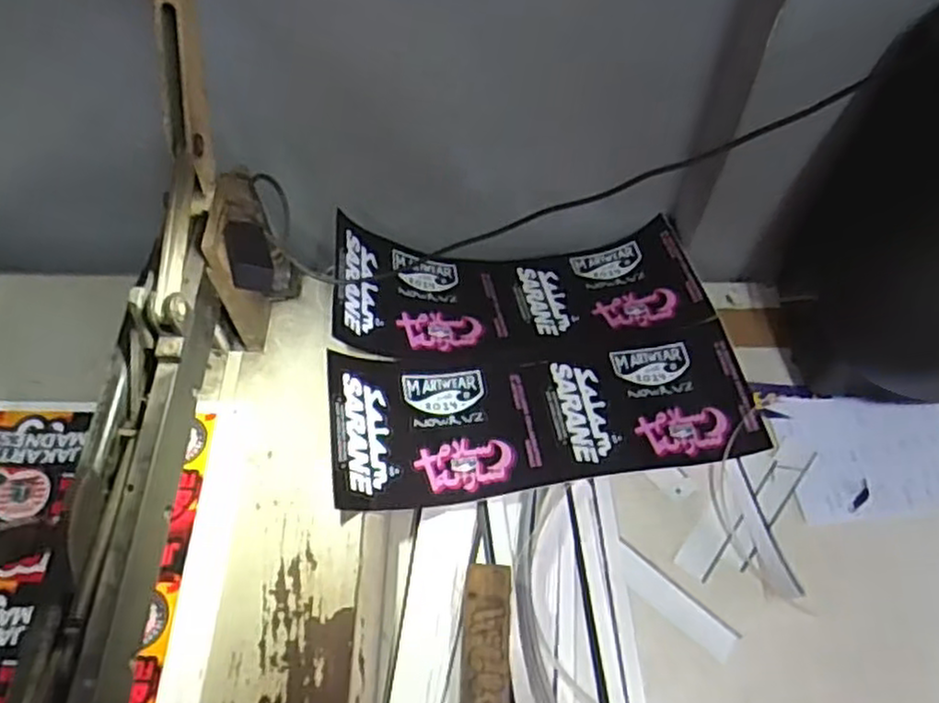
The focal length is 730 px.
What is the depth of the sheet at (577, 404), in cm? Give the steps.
Endpoints: (330, 434), (753, 398)
Physical size: about 39.9 cm
Size in pixels = sqrt((753 - 330)^2 + (434 - 398)^2) = 425 px
Distance from the camera = focal length * physical size / size in pixels = 730 * 39.9 / 425 = 68.5 cm
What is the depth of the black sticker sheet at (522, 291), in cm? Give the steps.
Endpoints: (333, 291), (708, 298)
Physical size: about 39.4 cm
Size in pixels = sqrt((708 - 333)^2 + (298 - 291)^2) = 375 px
Distance from the camera = focal length * physical size / size in pixels = 730 * 39.4 / 375 = 76.7 cm
